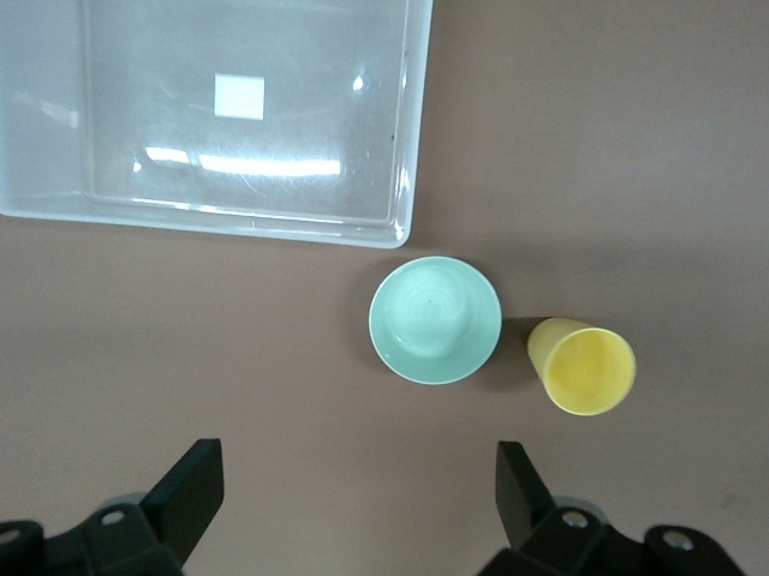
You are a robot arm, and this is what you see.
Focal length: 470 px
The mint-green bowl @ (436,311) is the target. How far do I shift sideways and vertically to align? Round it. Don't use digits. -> Six centimetres right, two centimetres up.
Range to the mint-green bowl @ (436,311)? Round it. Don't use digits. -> Forty-seven centimetres.
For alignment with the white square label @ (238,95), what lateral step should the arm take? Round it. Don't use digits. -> Thirteen centimetres left.
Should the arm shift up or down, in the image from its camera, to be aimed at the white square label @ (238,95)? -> Up.
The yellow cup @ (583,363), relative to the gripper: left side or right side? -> Right.
